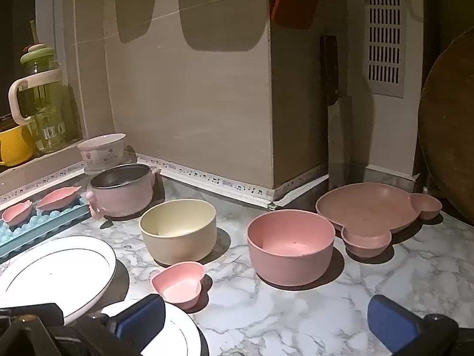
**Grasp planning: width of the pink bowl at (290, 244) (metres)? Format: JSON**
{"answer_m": 0.098}

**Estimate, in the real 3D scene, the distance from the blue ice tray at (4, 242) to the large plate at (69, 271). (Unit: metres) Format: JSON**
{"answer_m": 0.208}

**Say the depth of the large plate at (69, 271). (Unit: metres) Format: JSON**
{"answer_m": 0.409}

